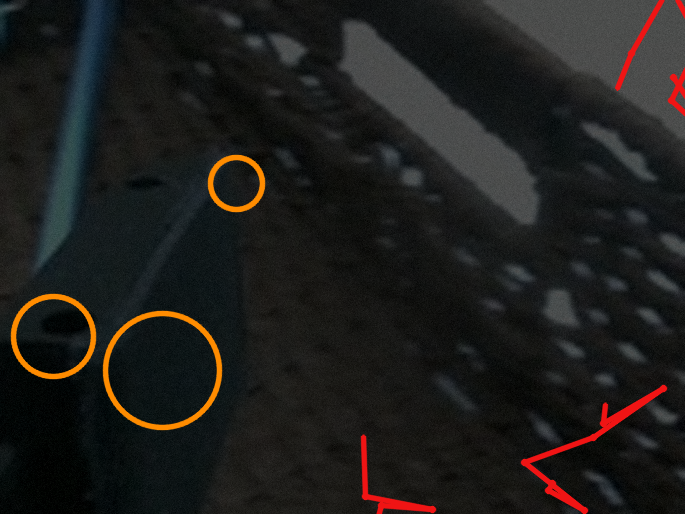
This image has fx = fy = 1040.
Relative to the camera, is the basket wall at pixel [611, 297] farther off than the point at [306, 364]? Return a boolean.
false
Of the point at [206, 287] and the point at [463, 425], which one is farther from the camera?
Comparing the point at [206, 287] and the point at [463, 425], the more distant object is the point at [463, 425].
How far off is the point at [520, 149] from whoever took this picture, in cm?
The depth of the point at [520, 149] is 23.1 cm.
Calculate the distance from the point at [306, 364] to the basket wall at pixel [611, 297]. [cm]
The segment joining the point at [306, 364] and the basket wall at pixel [611, 297] has a length of 10.2 cm.
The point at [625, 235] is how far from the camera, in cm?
The distance from the camera to the point at [625, 235] comes out to 21.4 cm.
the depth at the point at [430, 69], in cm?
Along the camera's viewing axis, the point at [430, 69] is 24.7 cm out.
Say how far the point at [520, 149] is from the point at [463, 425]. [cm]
The point at [520, 149] and the point at [463, 425] sit about 8.8 cm from each other.
